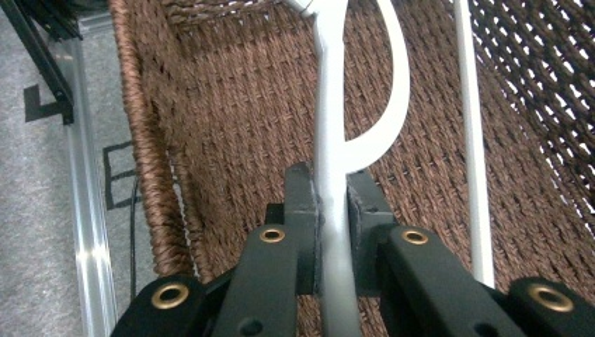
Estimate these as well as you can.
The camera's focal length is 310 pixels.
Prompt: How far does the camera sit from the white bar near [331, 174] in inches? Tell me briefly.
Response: About 3.6 inches from the camera.

